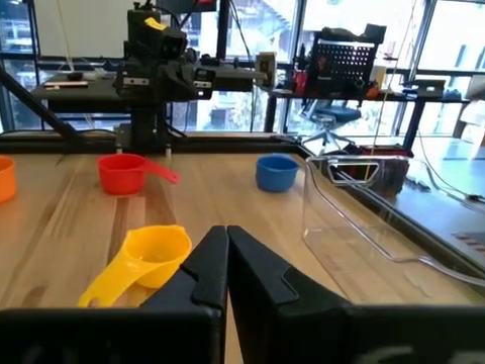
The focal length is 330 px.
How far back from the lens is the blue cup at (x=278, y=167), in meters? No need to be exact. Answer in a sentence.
Along the camera's viewing axis, the blue cup at (x=278, y=167) is 0.62 m out.
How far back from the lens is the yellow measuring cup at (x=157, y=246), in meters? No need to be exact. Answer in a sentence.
Along the camera's viewing axis, the yellow measuring cup at (x=157, y=246) is 0.38 m out.
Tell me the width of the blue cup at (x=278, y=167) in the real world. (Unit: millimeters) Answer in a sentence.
The width of the blue cup at (x=278, y=167) is 70 mm.
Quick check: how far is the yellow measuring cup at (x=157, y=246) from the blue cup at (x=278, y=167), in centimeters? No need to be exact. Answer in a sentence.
Going straight from the yellow measuring cup at (x=157, y=246) to the blue cup at (x=278, y=167) covers 33 cm.
